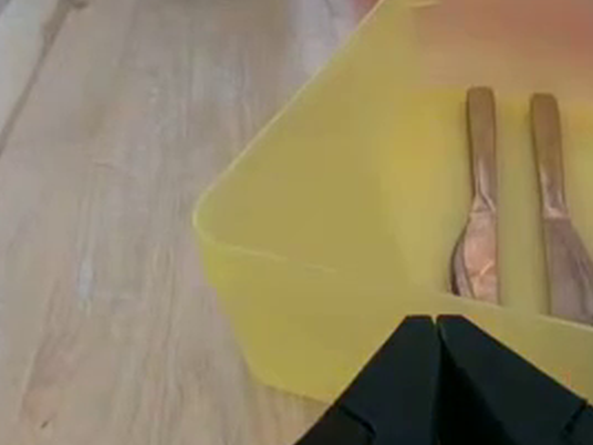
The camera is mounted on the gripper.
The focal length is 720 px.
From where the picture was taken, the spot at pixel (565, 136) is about 36.4 centimeters away.
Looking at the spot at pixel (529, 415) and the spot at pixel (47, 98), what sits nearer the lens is the spot at pixel (529, 415).
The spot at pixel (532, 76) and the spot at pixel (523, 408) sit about 35.4 centimeters from each other.
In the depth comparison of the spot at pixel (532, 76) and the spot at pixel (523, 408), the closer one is the spot at pixel (523, 408).
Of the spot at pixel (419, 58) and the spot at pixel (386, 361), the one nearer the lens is the spot at pixel (386, 361).
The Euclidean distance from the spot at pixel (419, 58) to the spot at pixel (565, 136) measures 9.3 centimeters.
